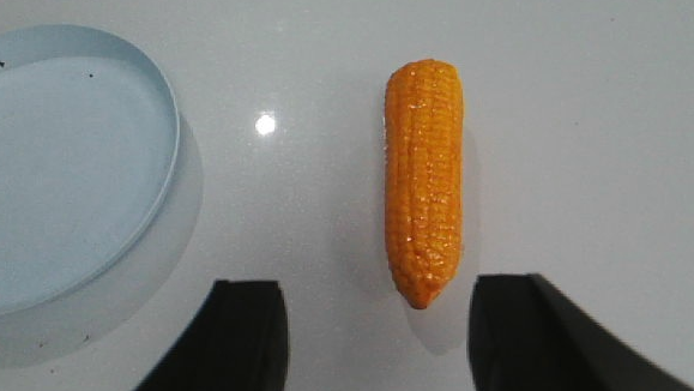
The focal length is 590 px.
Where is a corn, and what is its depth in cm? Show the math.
Location: (423, 94)
Endpoints: (424, 60), (424, 307)
Span in the image = 307 − 60 = 247 px
Actual span ≈ 13.3 cm
Distance = focal length × actual span ÷ span in the image = 590 × 13.3 ÷ 247 = 31.8 cm
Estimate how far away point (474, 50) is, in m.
0.381
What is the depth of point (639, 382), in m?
0.078
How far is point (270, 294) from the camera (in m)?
0.103
